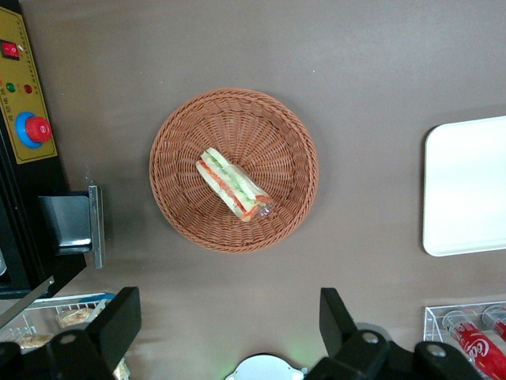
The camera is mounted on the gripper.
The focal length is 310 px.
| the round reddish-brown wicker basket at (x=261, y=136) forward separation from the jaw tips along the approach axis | 0.40 m |
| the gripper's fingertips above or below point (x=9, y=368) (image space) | above |
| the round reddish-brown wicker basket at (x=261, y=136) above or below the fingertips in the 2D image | above |
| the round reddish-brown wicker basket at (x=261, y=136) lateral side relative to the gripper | right |
